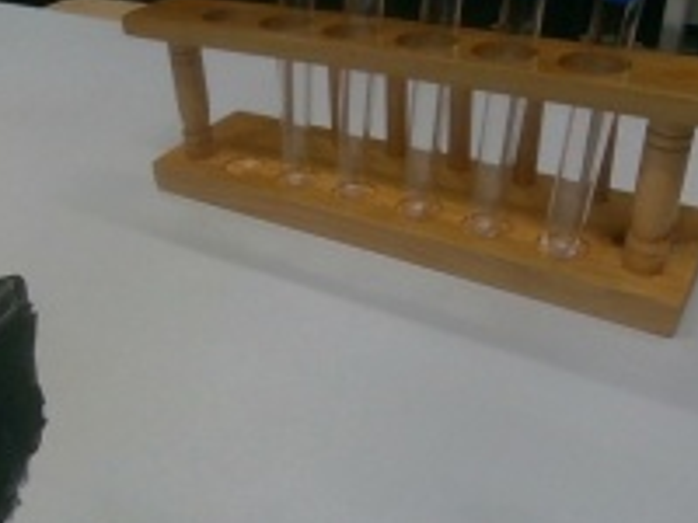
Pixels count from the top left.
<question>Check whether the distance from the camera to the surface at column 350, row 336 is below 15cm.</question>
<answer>No</answer>
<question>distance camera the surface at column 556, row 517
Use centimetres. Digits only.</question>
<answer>20.5</answer>
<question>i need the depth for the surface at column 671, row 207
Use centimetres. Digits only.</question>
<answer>25.4</answer>
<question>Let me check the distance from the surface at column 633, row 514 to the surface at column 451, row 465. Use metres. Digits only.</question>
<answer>0.050</answer>
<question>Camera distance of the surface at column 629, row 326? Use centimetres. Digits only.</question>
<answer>26.7</answer>
